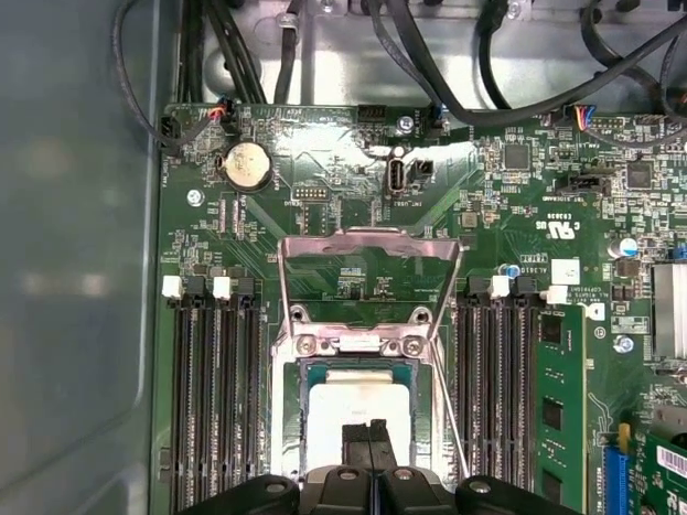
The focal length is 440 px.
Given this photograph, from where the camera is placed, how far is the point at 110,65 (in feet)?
0.51

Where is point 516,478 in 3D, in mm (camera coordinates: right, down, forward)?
(75, 96, 188)

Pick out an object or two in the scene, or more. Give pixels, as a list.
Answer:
- silvery metal cpu cover [371,243]

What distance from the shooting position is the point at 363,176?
0.20m

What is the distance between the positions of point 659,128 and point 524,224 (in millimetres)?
80

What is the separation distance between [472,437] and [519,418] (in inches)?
0.87

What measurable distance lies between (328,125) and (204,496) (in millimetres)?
172

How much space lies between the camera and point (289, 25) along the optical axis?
0.698 feet

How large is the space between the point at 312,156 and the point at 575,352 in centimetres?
13.6

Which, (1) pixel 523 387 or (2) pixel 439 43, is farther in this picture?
(2) pixel 439 43

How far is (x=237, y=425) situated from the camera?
0.618ft

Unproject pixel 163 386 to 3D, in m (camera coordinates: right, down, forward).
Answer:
(-0.078, 0.056, 0.187)

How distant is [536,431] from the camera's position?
0.19 meters

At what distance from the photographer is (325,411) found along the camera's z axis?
18.3cm

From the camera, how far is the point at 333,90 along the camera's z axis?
0.706 feet

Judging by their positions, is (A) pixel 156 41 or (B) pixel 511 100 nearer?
(A) pixel 156 41

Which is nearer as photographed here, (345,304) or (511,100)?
(345,304)

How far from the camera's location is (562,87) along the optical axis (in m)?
0.22
